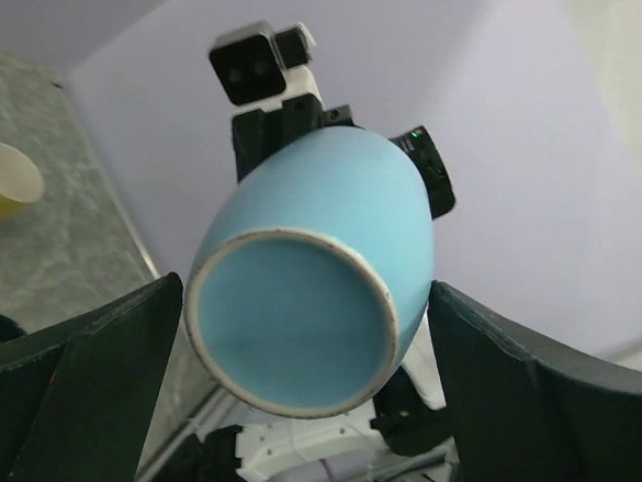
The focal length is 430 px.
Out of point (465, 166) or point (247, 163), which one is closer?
point (247, 163)

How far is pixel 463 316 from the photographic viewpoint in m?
0.11

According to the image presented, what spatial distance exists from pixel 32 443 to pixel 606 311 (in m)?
0.93

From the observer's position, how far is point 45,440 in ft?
0.26

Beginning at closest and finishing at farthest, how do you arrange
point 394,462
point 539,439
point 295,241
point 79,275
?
point 539,439 → point 295,241 → point 79,275 → point 394,462

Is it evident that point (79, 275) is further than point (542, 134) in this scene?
No

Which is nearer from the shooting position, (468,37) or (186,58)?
(468,37)

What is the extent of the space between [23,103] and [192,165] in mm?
295

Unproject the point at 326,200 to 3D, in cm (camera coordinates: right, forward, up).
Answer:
(0.1, 10.7, 1.0)

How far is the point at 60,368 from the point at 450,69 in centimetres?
80.1

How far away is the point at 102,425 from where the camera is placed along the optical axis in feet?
0.32

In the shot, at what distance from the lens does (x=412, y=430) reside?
497 mm

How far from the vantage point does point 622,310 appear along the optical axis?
79.3cm

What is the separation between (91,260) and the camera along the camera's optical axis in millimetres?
699

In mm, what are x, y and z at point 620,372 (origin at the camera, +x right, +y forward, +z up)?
(51, 73, -23)

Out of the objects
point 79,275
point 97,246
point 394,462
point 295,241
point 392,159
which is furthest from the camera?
point 394,462

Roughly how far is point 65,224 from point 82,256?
0.06 m

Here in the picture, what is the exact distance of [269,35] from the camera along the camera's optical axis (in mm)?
260

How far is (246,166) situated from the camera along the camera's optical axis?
0.784 ft

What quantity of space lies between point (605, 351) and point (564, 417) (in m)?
0.92

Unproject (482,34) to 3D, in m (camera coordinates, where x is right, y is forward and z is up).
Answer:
(0.281, 0.740, 0.360)

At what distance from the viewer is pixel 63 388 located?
0.08 metres

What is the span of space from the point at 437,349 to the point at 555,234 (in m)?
0.76
